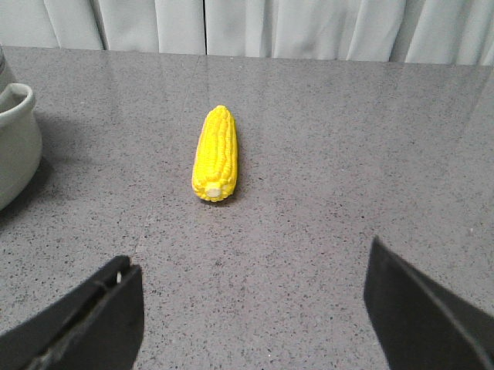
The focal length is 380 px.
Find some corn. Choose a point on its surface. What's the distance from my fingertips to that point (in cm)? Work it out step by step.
Where the fingertips would meet: at (254, 280), depth ~ 11.7 cm
Corn: at (214, 165), depth ~ 41.3 cm
Forward = object depth - fingertip depth = 41.3 - 11.7 = 29.6 cm
Right of the fingertips ~ -3.5 cm
Down from the fingertips ~ -4.4 cm
Distance = sqrt(forward**2 + right**2 + down**2) = sqrt(29.6**2 + (-3.5)**2 + (-4.4)**2) = 30.1 cm
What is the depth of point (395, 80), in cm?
67.3
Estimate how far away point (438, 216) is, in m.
0.423
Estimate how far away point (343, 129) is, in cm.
55.2
